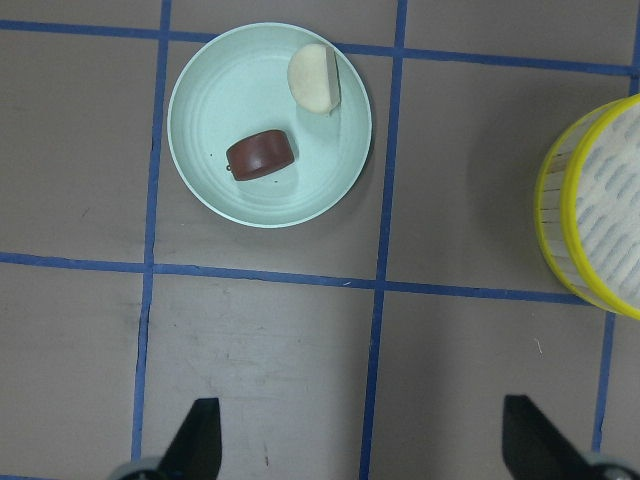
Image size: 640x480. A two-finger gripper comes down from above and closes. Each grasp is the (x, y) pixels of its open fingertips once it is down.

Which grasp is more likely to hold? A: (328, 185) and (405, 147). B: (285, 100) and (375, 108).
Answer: B

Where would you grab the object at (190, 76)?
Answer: [[290, 116], [366, 73]]

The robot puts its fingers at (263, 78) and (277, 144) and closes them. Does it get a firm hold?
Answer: No

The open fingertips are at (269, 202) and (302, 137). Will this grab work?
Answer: No

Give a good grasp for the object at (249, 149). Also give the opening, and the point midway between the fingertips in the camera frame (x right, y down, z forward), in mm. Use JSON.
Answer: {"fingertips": [[252, 131], [271, 186]], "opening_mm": 58, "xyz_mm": [-63, -81, 466]}

